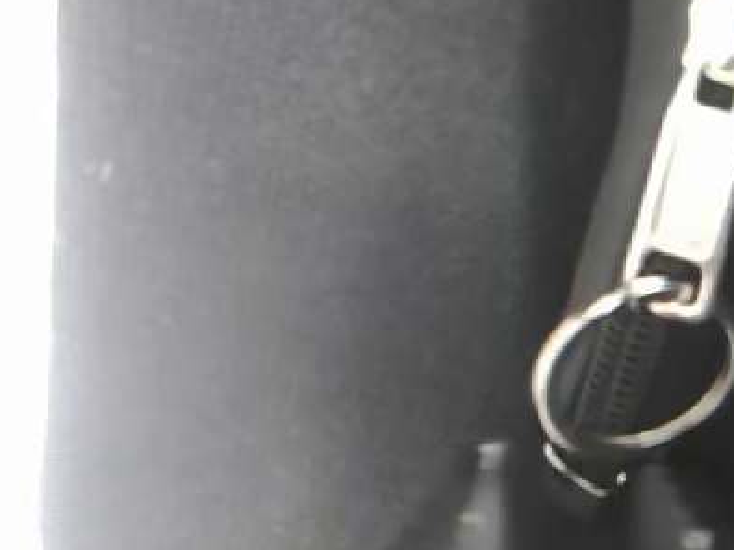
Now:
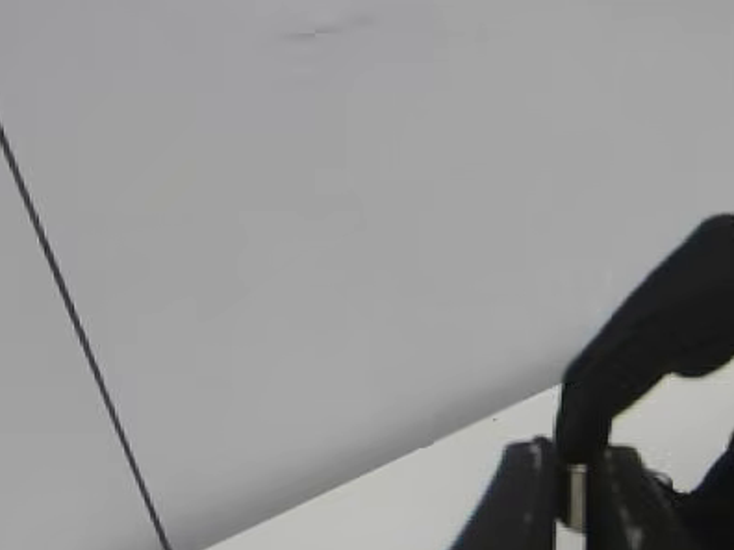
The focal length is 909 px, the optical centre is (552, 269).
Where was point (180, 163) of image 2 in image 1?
out of view
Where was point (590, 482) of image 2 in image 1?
on the gripper
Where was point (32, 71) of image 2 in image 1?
out of view
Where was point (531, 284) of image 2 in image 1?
out of view
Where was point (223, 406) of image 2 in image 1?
out of view
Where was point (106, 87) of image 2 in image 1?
out of view
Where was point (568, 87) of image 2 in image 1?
out of view
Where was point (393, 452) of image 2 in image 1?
out of view
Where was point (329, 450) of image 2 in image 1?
out of view
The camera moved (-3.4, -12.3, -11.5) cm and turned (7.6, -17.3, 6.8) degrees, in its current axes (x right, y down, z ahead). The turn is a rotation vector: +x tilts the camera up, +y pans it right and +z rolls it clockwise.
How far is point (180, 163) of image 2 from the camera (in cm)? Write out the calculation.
Match in image 1: out of view, so can't triangulate
Estimated depth: about 37.0 cm
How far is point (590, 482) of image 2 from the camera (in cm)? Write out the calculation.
Match in image 1: it moves with the camera, so can't triangulate
Estimated depth: about 10.6 cm
